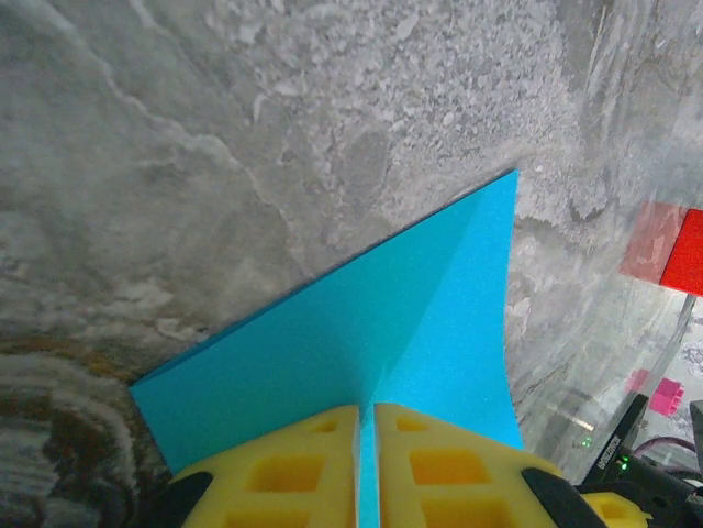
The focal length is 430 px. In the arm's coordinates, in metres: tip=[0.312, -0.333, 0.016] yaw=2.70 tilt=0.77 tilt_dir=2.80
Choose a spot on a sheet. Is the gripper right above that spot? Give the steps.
Sheet: pixel (428, 308)
Where the gripper would land: (356, 422)
Error right in the picture ≈ 0.022 m
Error up in the picture ≈ 0.021 m
Picture right, in the arm's axes = (cos(yaw), sin(yaw)) = (cos(2.70), sin(2.70)) = (-0.904, 0.427)
Picture up, in the arm's axes = (-sin(yaw), cos(yaw)) = (-0.427, -0.904)
Move = error right × picture right + error up × picture up = 0.022 × (-0.904, 0.427) + 0.021 × (-0.427, -0.904) = (-0.029, -0.010) m
New position = tip + move = (0.312, -0.333) + (-0.029, -0.010) = (0.283, -0.343) m
Length of the move = √((-0.029)² + (-0.010)²) = 0.031 m
Lined up (within 0.02 m)? 0.031 ≥ 0.02, so no
